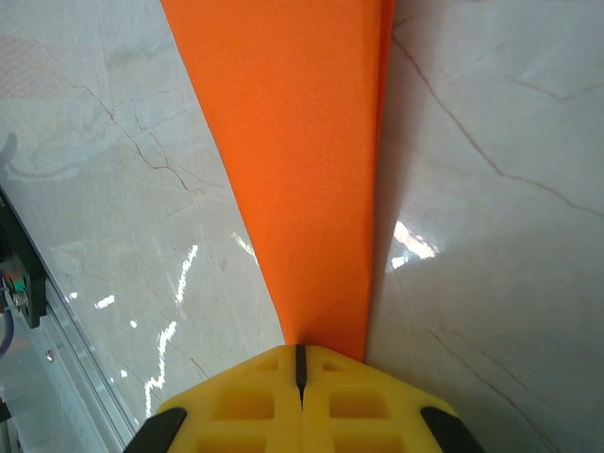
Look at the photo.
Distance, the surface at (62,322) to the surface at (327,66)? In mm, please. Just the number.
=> 276
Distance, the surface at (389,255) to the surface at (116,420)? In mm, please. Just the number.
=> 228
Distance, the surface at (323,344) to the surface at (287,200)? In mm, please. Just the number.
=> 34
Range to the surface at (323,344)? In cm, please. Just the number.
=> 8.5
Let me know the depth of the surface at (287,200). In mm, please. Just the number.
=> 77
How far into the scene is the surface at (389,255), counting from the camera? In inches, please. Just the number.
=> 2.9
